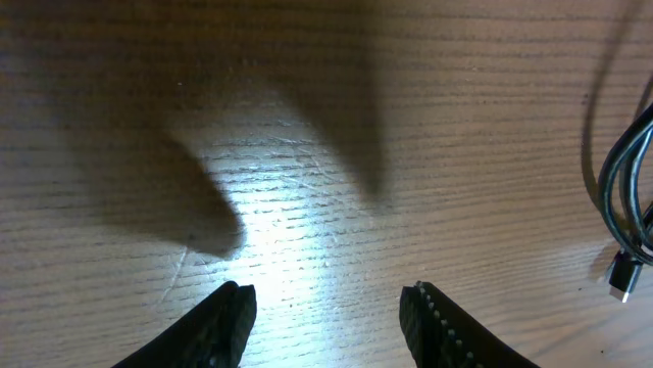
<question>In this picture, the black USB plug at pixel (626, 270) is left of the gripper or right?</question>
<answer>right</answer>
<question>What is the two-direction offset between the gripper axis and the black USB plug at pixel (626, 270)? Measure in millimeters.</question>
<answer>right: 163, then down: 48</answer>
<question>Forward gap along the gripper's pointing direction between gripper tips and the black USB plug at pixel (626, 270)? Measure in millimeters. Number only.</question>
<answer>69</answer>
